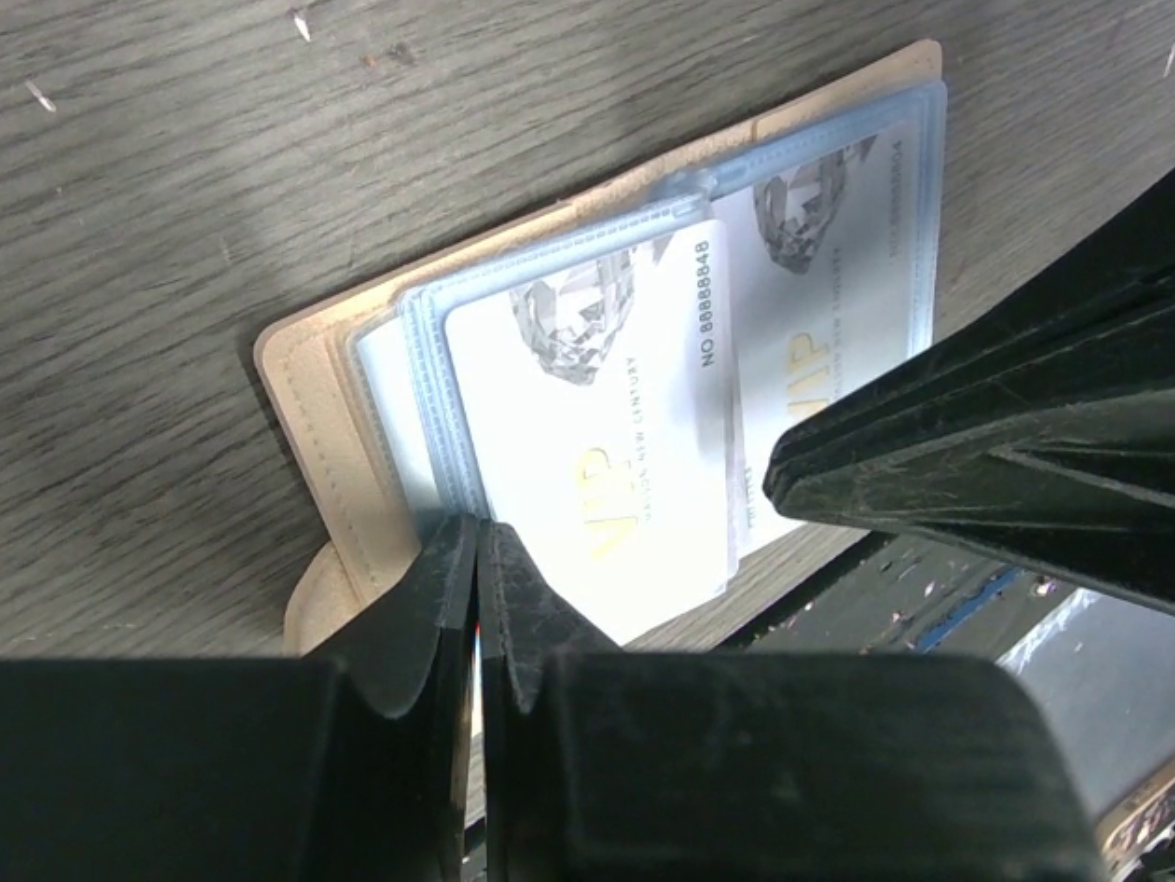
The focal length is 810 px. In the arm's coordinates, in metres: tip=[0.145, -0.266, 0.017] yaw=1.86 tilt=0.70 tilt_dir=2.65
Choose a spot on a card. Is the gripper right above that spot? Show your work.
Card: pixel (594, 358)
Spot straight below the gripper: (452, 521)
Error right in the image ≈ 0.026 m
Error up in the image ≈ 0.030 m
Image right, in the arm's axes = (cos(yaw), sin(yaw)) = (cos(1.86), sin(1.86)) = (-0.285, 0.958)
Image up, in the arm's axes = (-sin(yaw), cos(yaw)) = (-0.958, -0.285)
Move = error right × image right + error up × image up = 0.026 × (-0.285, 0.958) + 0.030 × (-0.958, -0.285) = (-0.036, 0.016) m
New position = tip + move = (0.145, -0.266) + (-0.036, 0.016) = (0.109, -0.250) m
Distance to move = √((-0.036)² + 0.016²) = 0.039 m
Lined up (within 0.02 m)? 0.039 ≥ 0.02, so no
